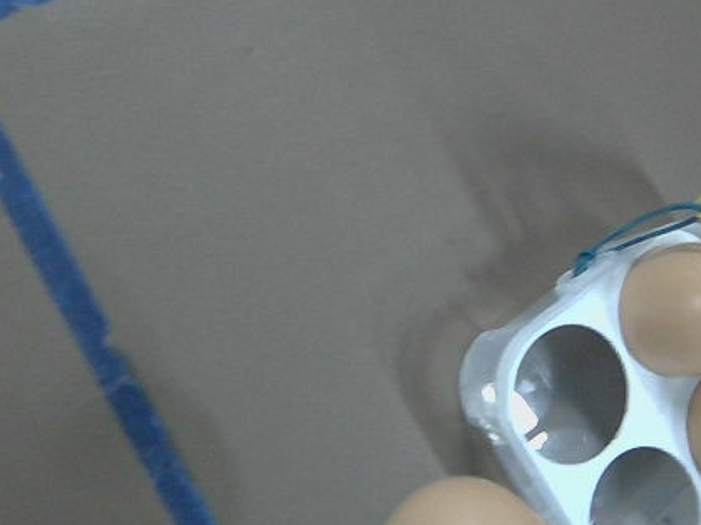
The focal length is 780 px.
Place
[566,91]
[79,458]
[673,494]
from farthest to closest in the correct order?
[566,91], [673,494], [79,458]

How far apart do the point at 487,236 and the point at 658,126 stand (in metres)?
0.088

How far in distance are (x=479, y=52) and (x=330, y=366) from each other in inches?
4.86

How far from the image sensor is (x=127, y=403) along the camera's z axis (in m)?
0.234

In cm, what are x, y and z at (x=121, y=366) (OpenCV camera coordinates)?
(-6.6, 3.0, 23.4)

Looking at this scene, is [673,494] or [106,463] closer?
[106,463]

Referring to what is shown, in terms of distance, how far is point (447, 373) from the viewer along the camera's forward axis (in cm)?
26.2

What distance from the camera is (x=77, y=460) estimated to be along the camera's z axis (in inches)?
9.03

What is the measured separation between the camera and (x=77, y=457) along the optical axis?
0.753 feet

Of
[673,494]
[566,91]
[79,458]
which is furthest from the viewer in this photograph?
[566,91]

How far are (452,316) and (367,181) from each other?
5.4 centimetres

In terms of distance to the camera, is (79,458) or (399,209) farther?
(399,209)

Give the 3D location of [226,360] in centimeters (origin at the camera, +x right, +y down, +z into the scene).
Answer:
(-3.7, 2.9, 24.3)

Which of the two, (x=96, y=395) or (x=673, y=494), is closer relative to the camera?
(x=96, y=395)

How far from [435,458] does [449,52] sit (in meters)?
0.140

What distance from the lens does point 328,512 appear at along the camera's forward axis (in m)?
0.247

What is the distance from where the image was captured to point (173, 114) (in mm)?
244

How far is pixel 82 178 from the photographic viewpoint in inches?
9.27

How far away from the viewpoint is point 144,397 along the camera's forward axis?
235mm

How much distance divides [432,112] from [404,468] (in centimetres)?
12.0

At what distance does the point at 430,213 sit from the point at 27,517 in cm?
14.9

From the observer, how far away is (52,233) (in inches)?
9.13

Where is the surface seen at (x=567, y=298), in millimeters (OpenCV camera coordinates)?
(70, 12, 246)
